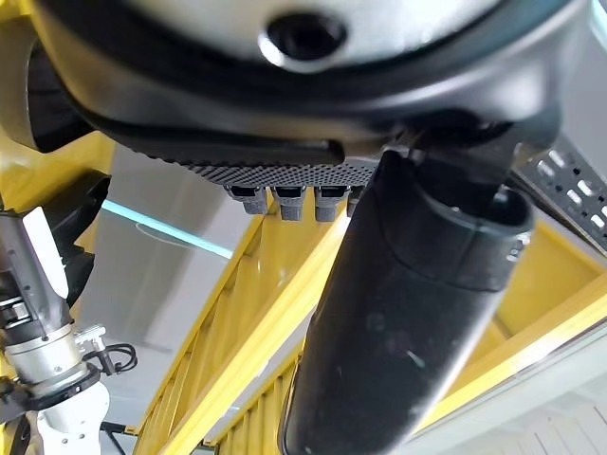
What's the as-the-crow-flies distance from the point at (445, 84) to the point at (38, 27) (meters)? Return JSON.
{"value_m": 0.06}
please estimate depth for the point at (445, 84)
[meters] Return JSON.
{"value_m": 0.04}
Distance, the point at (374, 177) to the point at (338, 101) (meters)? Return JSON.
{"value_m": 0.02}
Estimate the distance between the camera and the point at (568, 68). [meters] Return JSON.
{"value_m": 0.04}
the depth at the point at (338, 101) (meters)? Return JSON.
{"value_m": 0.05}
